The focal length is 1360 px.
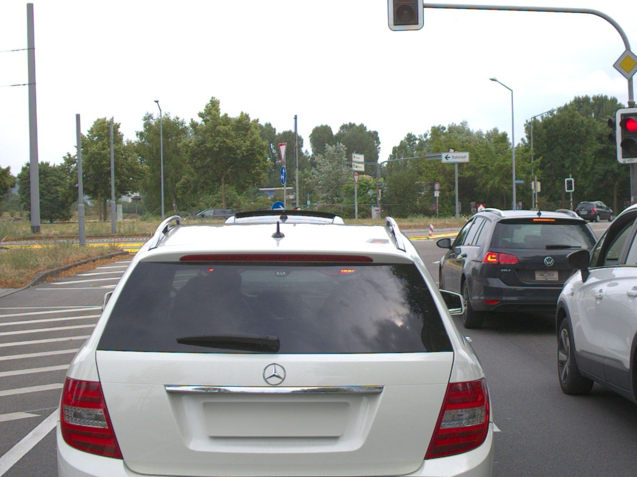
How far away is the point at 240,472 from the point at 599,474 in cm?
364

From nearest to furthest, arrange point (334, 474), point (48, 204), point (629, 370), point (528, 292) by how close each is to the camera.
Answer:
1. point (334, 474)
2. point (629, 370)
3. point (528, 292)
4. point (48, 204)

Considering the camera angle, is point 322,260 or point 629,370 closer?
point 322,260

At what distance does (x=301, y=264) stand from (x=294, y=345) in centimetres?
38

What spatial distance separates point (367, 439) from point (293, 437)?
0.88ft

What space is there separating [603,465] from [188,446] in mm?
4015

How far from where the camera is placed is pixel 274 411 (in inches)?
191

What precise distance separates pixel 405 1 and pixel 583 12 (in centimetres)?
320

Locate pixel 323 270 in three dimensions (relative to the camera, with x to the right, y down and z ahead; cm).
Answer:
(2, 12, 510)

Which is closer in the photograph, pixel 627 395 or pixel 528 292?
pixel 627 395

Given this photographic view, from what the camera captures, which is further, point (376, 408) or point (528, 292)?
point (528, 292)

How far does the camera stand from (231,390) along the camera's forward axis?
15.7 feet

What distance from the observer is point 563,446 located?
8.75 m

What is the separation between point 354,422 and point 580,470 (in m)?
3.55

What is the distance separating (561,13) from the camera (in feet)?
80.7

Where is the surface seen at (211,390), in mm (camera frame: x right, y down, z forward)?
(-377, 531, 4798)

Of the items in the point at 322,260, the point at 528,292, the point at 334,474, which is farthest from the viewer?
the point at 528,292

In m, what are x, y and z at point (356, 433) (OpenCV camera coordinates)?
(0.13, 0.69, 4.82)

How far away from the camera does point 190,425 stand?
482cm

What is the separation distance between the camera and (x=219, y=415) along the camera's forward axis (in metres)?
4.71

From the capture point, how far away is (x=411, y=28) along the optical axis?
24.6 meters

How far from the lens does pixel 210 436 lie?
15.6 feet

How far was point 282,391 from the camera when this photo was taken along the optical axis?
15.7ft
